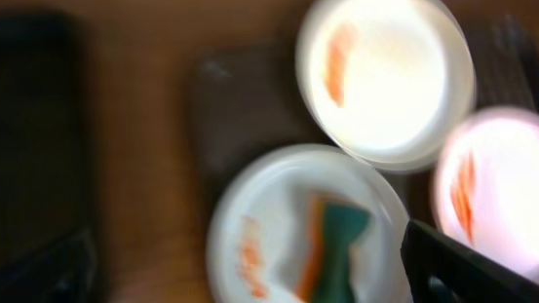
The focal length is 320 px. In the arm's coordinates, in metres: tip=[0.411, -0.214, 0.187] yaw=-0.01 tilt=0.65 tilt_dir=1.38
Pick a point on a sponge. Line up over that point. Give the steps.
Sponge: pixel (340, 219)
Where the gripper would land: (220, 204)
Error right in the image: about 0.110 m
Error up in the image: about -0.013 m
Image right, in the arm's axes = (cos(yaw), sin(yaw)) = (cos(-0.01), sin(-0.01)) = (1.000, -0.010)
Image up, in the arm's axes = (-sin(yaw), cos(yaw)) = (0.010, 1.000)
Move = error right * image right + error up * image up = 0.110 * (1.000, -0.010) + (-0.013) * (0.010, 1.000) = (0.110, -0.014) m
Target = tip + move = (0.411, -0.214) + (0.110, -0.014) = (0.521, -0.228) m
Distance to move = sqrt(0.110^2 + (-0.014)^2) = 0.111 m
Already lined up (within 0.02 m)? 0.111 >= 0.02, so no
